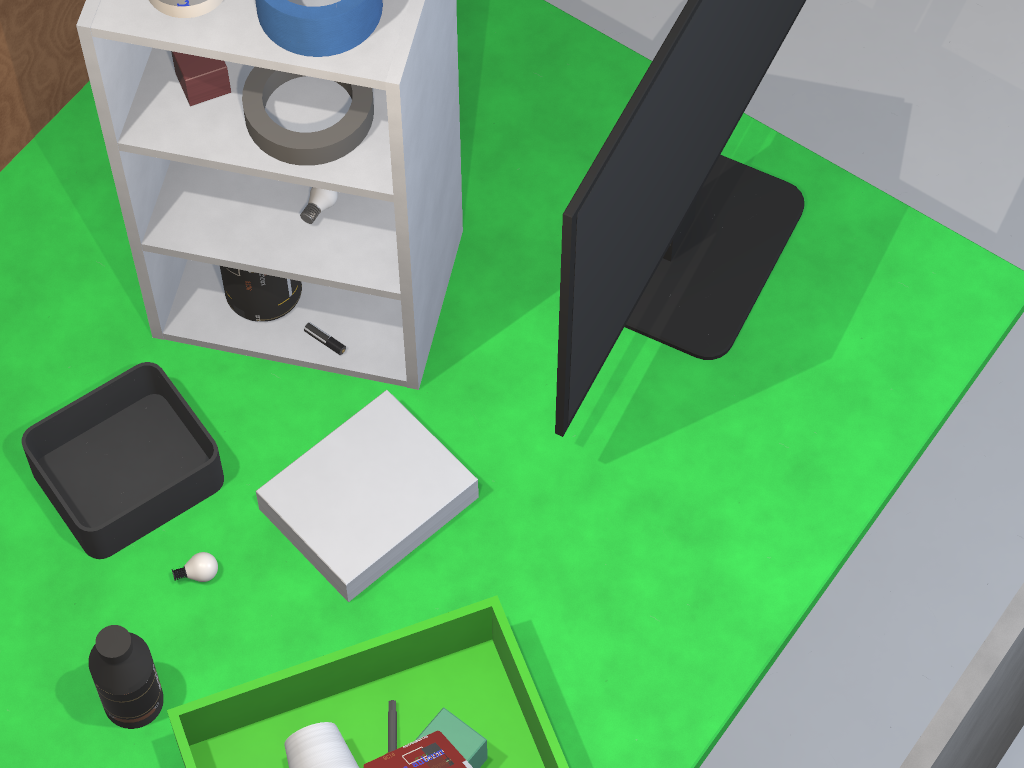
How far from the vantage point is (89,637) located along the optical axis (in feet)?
7.322

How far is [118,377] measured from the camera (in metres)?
2.297

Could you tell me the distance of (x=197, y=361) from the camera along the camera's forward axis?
237.2cm

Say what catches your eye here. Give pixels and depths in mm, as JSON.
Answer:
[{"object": "bottle", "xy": [125, 678], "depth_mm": 2105}, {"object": "battery", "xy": [324, 338], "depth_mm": 2360}]

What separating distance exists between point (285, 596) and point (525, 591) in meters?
0.217

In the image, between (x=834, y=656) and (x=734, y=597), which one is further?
(x=834, y=656)

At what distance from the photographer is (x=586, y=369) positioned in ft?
7.213

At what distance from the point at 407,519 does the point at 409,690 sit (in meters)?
0.155

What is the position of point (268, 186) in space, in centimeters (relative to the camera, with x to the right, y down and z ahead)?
(-22.1, -17.9, 226.7)

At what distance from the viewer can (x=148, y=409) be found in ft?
7.686

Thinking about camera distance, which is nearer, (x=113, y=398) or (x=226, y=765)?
(x=226, y=765)

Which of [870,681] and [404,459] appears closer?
[404,459]

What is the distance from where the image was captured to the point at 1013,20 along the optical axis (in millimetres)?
3388

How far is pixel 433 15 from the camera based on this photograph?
2030 mm

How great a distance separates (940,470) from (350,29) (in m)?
1.347

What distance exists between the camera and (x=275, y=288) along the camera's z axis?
2.331m

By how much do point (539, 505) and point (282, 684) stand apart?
12.14 inches

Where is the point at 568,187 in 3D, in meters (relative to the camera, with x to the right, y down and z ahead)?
(0.056, -0.195, 2.470)
